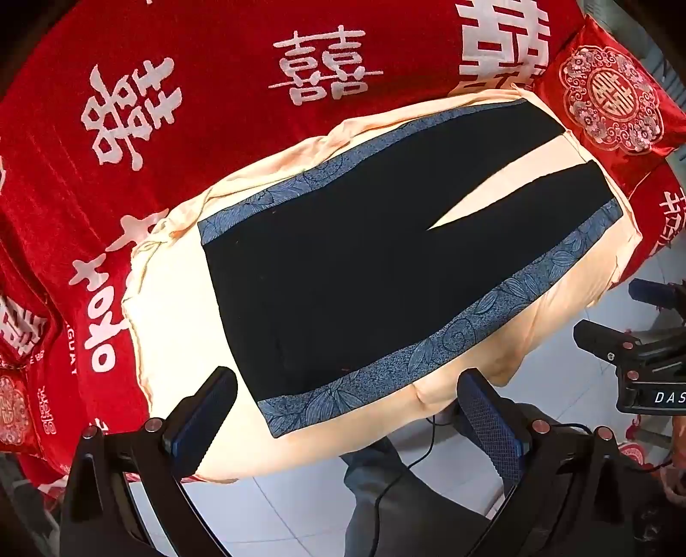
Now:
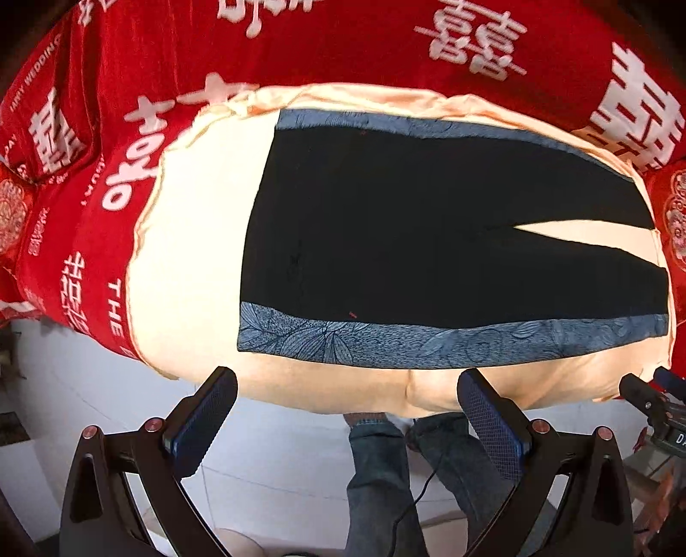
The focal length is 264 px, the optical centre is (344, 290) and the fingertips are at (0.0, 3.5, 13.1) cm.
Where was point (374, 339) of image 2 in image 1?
[370, 378]
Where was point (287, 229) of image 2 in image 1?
[258, 328]
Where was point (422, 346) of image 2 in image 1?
[408, 364]
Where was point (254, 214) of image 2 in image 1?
[227, 328]
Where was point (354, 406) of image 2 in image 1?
[385, 430]
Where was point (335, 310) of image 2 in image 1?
[328, 373]
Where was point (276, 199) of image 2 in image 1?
[236, 307]
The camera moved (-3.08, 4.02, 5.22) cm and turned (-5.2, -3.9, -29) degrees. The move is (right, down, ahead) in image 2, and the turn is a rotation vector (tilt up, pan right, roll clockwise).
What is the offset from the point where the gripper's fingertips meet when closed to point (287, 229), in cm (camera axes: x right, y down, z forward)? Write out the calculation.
Same point in image 1: (258, 328)
Lens distortion: too large to triangulate
Depth ≈ 31.5 cm
Right of the camera ≈ -6.9 cm
Down from the camera ≈ -7.6 cm
From the fingertips = (right, down, depth) - fingertips = (-6.9, -7.6, 31.5) - (0.0, 3.5, 13.1) = (-6.9, -11.1, 18.4) cm
Would the fingertips close on that exact spot? no
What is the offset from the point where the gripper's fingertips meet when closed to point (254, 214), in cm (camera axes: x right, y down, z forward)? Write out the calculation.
Same point in image 1: (227, 328)
Lens distortion: too large to triangulate
Depth ≈ 32.4 cm
Right of the camera ≈ -11.7 cm
Down from the camera ≈ -10.0 cm
From the fingertips = (right, down, depth) - fingertips = (-11.7, -10.0, 32.4) - (0.0, 3.5, 13.1) = (-11.7, -13.5, 19.3) cm
Would the fingertips close on that exact spot? no
